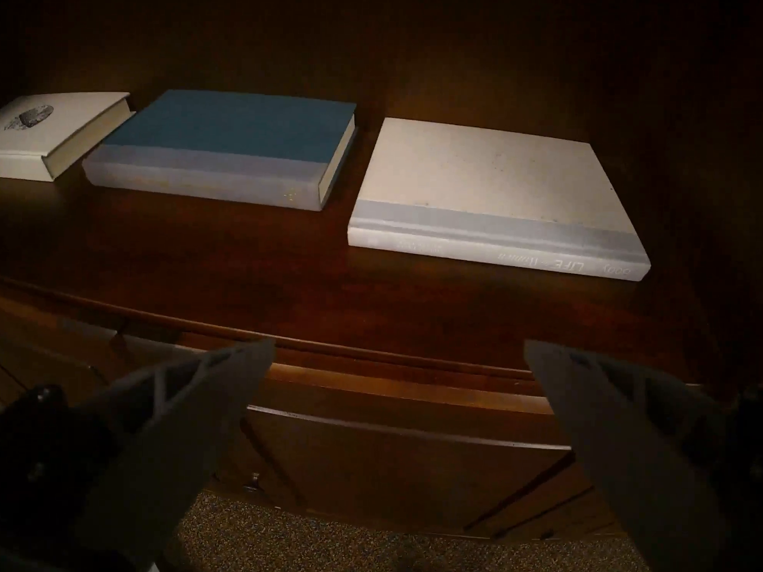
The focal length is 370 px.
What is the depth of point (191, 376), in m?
0.08
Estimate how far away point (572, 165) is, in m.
0.37
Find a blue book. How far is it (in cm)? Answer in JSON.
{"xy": [230, 146], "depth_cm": 33.8}
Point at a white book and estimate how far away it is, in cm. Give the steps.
Pixel: (496, 196)
Endpoints: (363, 180), (625, 213)
Size in the image = sqrt((625 - 363)^2 + (213 - 180)^2) = 264 px
Real size: about 23.6 cm
Distance = focal length * real size / size in the image = 370 * 23.6 / 264 = 33.1 cm
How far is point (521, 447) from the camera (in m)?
0.27
